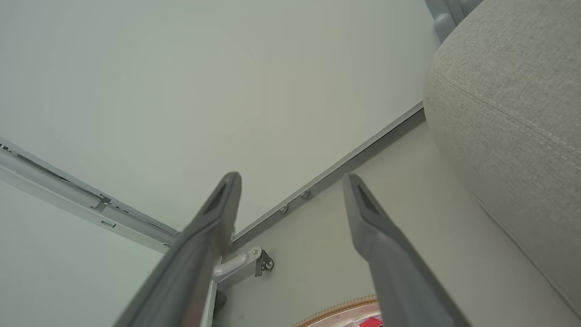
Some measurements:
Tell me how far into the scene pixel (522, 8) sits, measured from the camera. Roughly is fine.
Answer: about 24 centimetres
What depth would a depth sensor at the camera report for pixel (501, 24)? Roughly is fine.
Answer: about 26 centimetres
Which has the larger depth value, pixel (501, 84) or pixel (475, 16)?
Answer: pixel (475, 16)
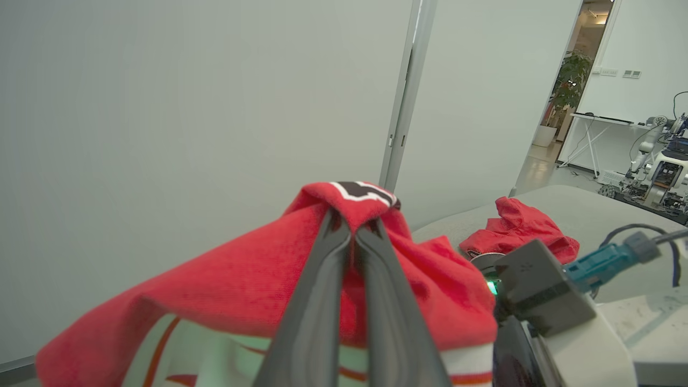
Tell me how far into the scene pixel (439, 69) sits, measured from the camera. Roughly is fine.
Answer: about 78 centimetres
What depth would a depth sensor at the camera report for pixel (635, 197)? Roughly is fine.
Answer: about 191 centimetres
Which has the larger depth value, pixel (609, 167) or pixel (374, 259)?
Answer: pixel (609, 167)
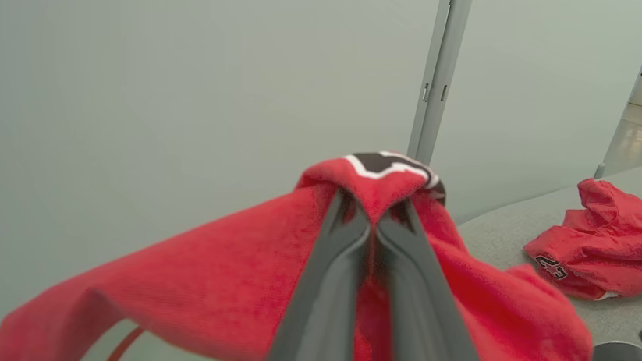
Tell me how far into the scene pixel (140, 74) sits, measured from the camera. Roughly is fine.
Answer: about 48 centimetres
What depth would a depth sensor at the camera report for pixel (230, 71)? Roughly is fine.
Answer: about 53 centimetres
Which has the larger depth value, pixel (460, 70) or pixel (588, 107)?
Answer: pixel (588, 107)
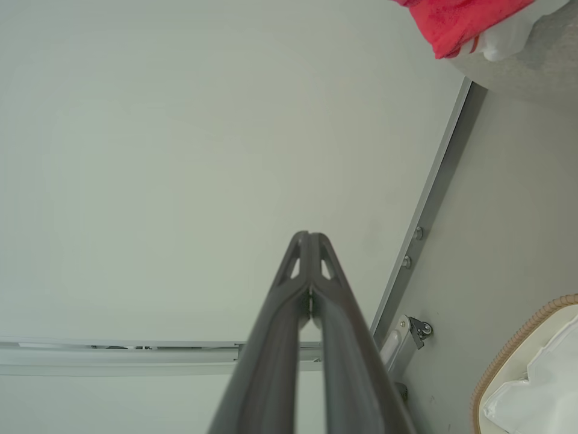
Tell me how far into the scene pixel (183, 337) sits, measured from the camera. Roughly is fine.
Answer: about 86 centimetres
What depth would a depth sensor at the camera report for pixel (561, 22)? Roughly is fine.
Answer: about 16 centimetres
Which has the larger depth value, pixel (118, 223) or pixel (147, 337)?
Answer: pixel (147, 337)
